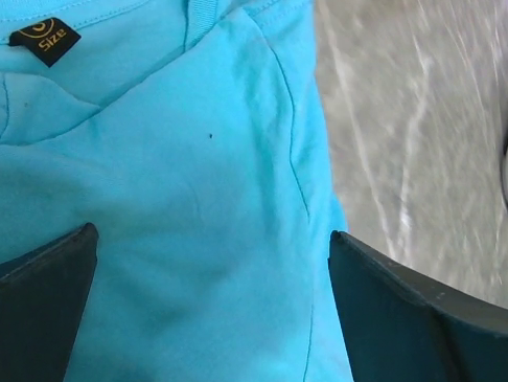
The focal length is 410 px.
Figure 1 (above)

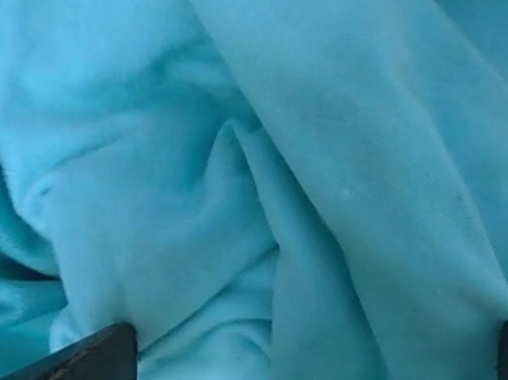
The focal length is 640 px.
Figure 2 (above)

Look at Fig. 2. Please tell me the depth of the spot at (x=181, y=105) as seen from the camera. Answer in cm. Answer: 15.4 cm from the camera.
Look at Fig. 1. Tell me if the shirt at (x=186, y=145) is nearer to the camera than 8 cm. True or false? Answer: false
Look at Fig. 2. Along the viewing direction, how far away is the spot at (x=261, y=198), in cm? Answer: About 14.7 cm.
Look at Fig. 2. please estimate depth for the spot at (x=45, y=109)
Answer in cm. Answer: Roughly 15.2 cm from the viewpoint.
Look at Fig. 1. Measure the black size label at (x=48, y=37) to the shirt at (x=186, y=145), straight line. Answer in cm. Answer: The distance is about 7.1 cm.
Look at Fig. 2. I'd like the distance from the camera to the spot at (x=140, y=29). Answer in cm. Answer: That's 15.2 cm.
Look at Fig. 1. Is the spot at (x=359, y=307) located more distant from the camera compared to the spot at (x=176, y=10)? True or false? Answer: false
